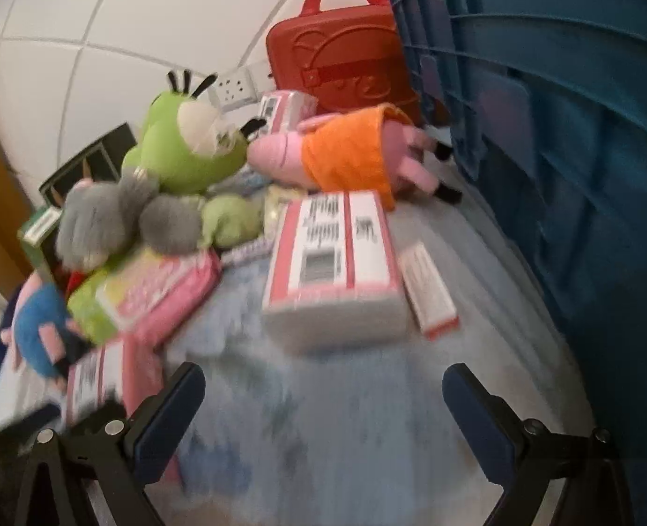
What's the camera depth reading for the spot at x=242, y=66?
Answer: 47.2 centimeters.
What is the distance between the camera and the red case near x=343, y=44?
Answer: 34.1 centimeters.
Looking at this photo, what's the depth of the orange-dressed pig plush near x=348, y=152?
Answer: 24.1 centimeters.
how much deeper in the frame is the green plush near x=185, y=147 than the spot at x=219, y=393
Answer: 6.3 centimeters.
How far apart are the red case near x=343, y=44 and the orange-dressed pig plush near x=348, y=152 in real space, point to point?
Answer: 25.1 centimeters.
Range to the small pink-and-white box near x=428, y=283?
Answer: 18.9 centimeters.
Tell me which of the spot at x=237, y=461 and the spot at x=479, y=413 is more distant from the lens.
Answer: The spot at x=237, y=461.
